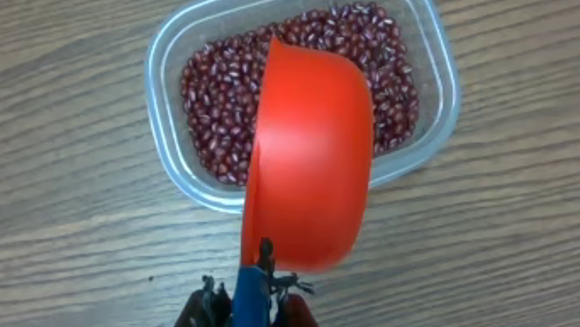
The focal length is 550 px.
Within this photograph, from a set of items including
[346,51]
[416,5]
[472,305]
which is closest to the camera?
[416,5]

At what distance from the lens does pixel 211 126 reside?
0.313 meters

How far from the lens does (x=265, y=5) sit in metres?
0.295

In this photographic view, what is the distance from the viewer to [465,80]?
1.170ft

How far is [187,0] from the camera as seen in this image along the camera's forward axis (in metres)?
0.362

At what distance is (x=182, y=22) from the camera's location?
0.936ft

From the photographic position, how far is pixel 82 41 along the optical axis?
0.360 metres

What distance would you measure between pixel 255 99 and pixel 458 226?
0.489 ft

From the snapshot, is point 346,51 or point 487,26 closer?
point 346,51

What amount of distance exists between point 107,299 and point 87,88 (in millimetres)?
136

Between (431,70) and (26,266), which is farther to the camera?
(26,266)

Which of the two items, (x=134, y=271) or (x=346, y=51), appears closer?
(x=346, y=51)

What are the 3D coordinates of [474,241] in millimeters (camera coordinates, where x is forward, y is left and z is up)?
(348, -112, -47)

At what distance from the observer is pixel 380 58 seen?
31.9 centimetres

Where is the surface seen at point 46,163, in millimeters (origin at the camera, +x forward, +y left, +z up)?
(353, 159, 0)

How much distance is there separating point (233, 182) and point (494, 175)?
16.4 centimetres

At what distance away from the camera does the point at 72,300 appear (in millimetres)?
345

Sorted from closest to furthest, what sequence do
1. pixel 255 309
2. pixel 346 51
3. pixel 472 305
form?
pixel 255 309 → pixel 346 51 → pixel 472 305

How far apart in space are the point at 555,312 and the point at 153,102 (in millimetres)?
267

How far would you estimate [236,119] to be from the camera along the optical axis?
12.31 inches

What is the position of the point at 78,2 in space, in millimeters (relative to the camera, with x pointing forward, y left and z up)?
(362, 144, 110)

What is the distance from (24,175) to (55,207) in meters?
0.030

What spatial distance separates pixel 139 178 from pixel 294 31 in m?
0.136
